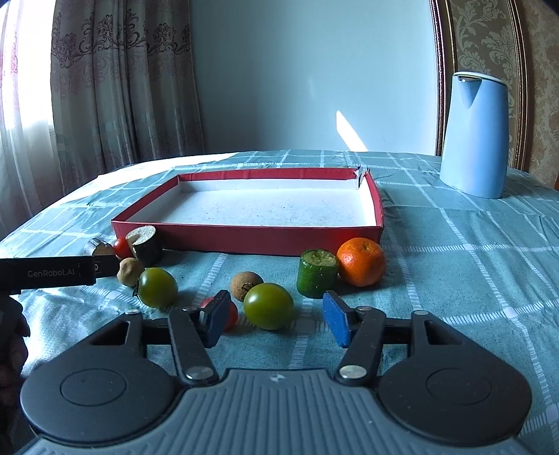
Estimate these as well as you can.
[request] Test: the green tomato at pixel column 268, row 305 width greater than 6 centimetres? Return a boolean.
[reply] False
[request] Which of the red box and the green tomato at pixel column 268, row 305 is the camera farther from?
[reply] It would be the red box.
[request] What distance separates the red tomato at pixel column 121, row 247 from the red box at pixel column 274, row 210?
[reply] Just about 19.6 centimetres.
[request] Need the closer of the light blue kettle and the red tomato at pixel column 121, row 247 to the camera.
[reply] Closer: the red tomato
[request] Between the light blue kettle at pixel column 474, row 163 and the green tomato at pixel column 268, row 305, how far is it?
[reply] 43.4 centimetres
